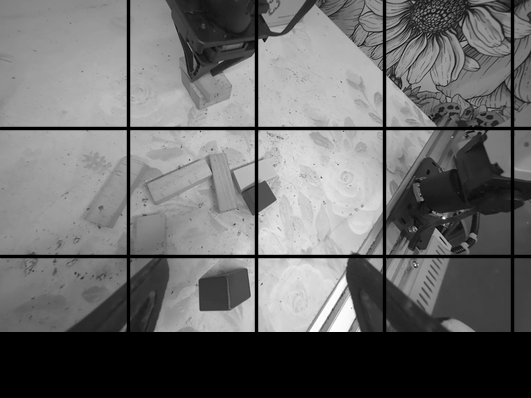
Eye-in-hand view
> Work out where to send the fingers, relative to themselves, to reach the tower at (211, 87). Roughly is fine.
left by 3 inches, up by 2 inches, forward by 9 inches
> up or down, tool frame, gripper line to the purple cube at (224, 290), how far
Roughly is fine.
down by 4 inches
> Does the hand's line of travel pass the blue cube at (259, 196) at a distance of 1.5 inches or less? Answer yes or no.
no
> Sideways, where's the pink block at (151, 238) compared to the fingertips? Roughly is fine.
left by 5 inches
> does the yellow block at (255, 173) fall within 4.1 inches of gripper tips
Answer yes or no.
no
